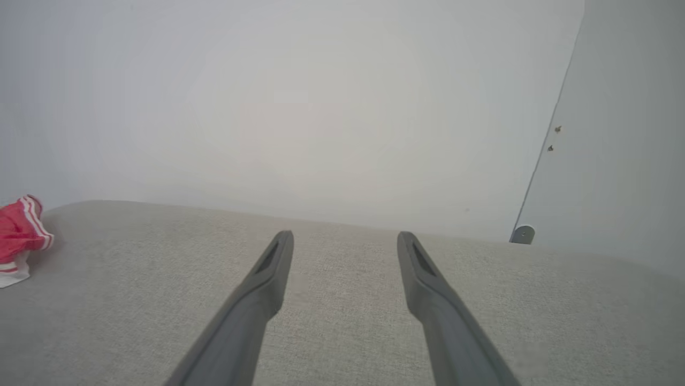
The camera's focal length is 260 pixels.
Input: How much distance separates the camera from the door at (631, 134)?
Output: Approximately 42.1 cm.
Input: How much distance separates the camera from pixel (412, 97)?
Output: Approximately 46.4 cm.
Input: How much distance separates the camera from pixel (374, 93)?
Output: Approximately 47.2 cm.
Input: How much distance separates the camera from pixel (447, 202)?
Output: Approximately 53.9 cm.
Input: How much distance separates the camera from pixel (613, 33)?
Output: Approximately 37.0 cm.
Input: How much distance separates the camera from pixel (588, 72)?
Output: Approximately 39.9 cm.
